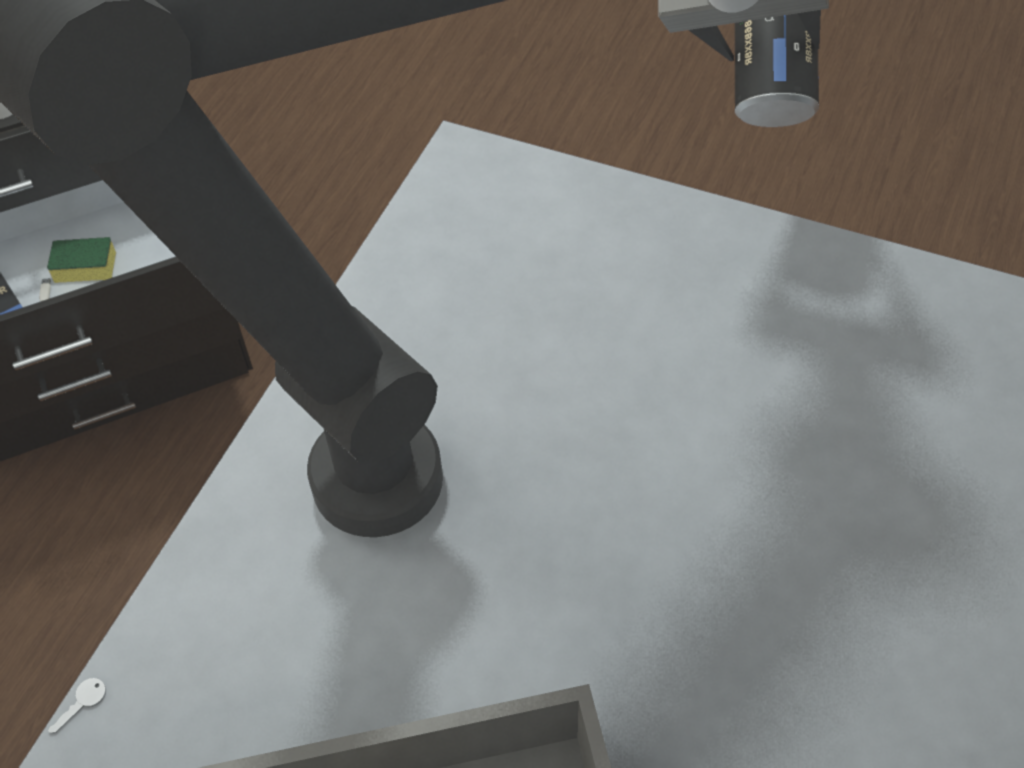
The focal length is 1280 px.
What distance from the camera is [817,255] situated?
125.0 centimetres

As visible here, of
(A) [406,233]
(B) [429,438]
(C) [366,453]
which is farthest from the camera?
(A) [406,233]

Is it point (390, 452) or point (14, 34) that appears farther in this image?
point (390, 452)

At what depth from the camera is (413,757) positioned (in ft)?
3.052

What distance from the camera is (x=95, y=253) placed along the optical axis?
188.2 cm

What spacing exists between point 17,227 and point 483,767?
133.2cm

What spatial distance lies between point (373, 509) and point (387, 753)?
0.215m

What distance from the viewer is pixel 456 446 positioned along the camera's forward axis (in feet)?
3.712

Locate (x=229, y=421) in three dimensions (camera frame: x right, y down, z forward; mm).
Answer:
(-491, 65, 2231)

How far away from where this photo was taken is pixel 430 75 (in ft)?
9.026

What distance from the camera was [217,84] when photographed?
2756mm

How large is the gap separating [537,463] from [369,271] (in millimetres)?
278

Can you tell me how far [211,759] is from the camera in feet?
3.184

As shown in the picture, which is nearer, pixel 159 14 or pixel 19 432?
pixel 159 14

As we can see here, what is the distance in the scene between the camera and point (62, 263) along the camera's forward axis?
187.2 cm

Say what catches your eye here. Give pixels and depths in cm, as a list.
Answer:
- key (84, 699): 99.9 cm

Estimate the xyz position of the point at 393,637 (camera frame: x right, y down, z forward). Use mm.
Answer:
(-95, 202, 1025)

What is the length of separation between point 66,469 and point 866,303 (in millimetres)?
1477
